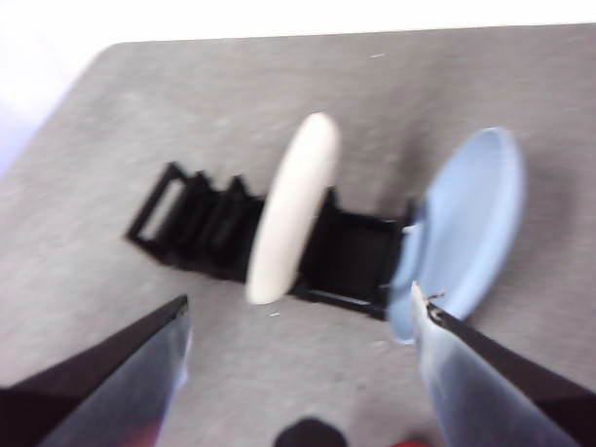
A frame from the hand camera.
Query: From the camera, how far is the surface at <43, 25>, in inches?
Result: 38.6 inches
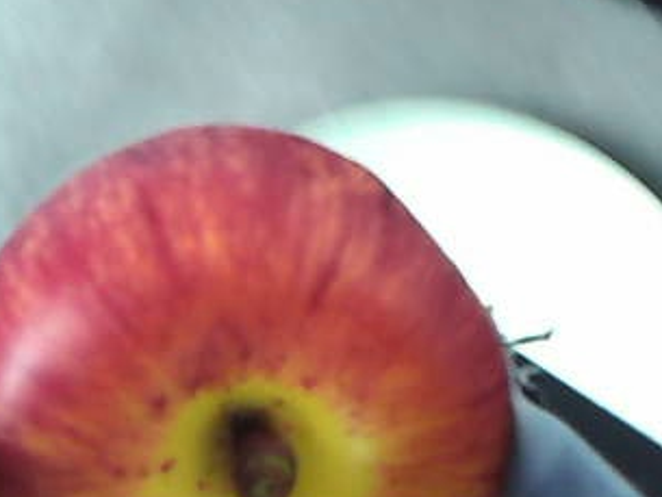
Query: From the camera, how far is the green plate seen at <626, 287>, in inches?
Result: 12.1 inches
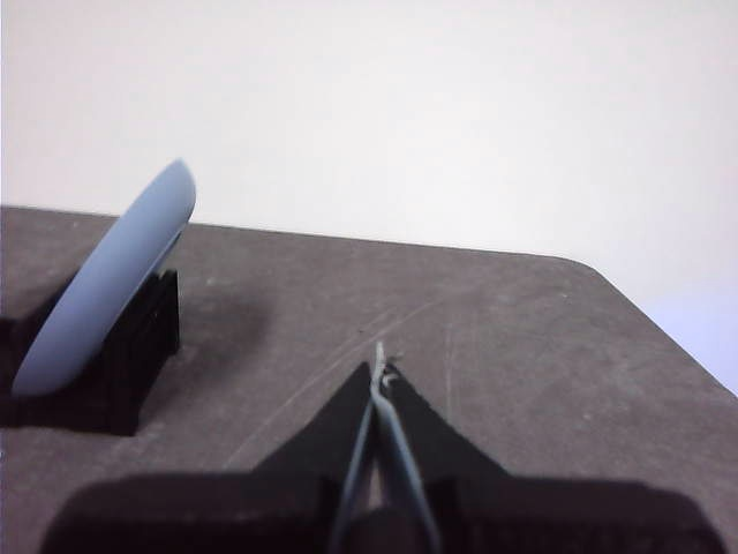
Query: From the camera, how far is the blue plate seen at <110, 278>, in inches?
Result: 11.7 inches
